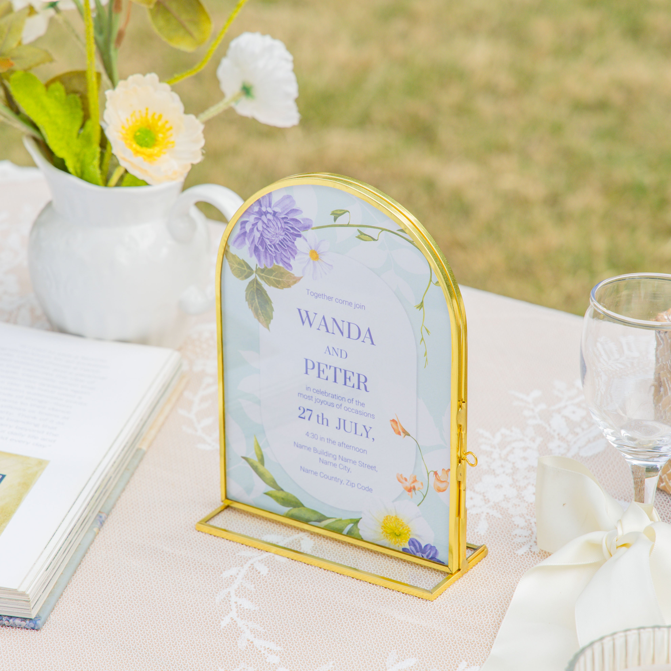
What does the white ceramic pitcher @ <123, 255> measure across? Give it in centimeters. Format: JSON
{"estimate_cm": 11.6}
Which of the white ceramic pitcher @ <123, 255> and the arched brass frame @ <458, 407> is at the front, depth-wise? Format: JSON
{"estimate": "arched brass frame"}
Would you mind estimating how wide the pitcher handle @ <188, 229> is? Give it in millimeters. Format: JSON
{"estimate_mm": 39}
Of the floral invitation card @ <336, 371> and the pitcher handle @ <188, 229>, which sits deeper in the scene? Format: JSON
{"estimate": "pitcher handle"}
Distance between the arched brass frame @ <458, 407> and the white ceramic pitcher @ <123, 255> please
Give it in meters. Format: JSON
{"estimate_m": 0.276}
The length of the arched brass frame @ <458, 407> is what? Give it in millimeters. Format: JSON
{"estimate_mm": 200}
